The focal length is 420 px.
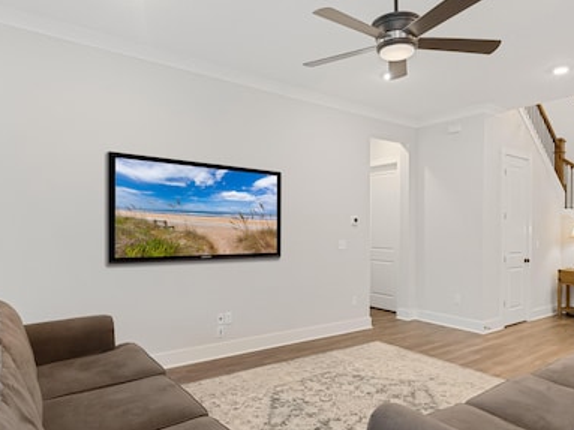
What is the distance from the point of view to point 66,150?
3386 millimetres

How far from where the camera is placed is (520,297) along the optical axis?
5399 millimetres

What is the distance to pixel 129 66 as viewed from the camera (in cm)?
366

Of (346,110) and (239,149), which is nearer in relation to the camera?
(239,149)

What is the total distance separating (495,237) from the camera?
5.06 metres

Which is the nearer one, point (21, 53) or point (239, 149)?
point (21, 53)

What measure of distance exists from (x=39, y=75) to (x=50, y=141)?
0.50 metres

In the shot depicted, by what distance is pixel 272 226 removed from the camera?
439cm

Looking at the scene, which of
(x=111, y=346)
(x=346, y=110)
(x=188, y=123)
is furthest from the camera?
(x=346, y=110)

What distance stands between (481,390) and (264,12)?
3.26 meters

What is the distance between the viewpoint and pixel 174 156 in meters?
3.86

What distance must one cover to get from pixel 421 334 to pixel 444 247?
1.25 meters

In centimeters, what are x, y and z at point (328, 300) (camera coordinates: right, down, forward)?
(50, 100, 481)

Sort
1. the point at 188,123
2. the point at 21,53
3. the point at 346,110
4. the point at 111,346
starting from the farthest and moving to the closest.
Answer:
the point at 346,110 > the point at 188,123 > the point at 21,53 > the point at 111,346

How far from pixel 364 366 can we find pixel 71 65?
351 centimetres

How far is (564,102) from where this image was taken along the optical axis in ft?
23.2

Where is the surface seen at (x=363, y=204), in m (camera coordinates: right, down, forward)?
(0.96, -0.12, 5.11)

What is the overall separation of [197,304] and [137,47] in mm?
2320

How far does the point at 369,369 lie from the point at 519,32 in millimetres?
3020

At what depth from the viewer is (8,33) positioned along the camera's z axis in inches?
126

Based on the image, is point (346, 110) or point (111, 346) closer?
point (111, 346)

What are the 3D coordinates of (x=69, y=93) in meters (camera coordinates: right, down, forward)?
(-1.69, -0.95, 3.41)

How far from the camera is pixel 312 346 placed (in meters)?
4.35
